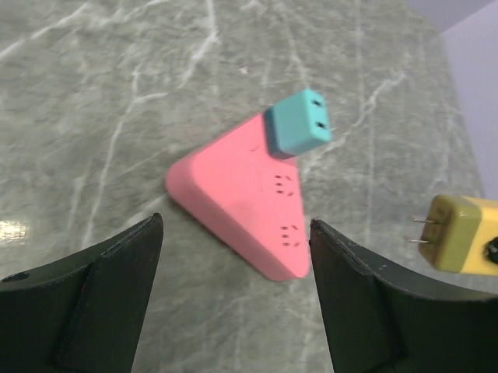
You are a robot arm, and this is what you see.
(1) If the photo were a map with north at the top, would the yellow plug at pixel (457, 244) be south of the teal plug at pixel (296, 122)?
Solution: yes
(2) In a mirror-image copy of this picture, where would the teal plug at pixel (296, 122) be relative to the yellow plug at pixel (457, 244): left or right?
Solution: right
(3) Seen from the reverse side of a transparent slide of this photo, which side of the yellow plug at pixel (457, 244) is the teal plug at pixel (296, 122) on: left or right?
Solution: right
